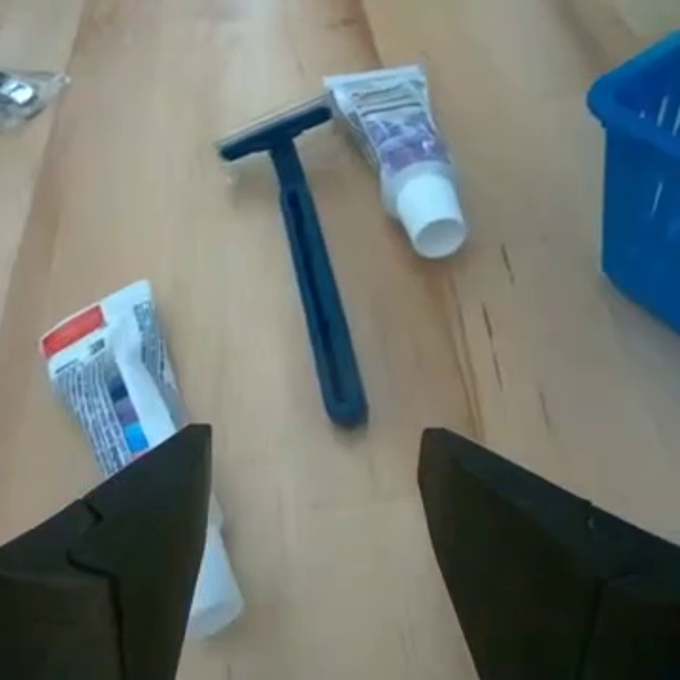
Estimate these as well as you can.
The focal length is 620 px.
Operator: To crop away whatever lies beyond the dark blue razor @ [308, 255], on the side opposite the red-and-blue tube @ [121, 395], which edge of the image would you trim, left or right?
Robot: right
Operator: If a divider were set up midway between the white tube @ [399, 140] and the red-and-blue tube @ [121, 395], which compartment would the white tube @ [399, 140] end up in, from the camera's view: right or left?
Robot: right
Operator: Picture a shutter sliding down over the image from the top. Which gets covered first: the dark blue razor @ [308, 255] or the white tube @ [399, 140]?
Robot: the white tube
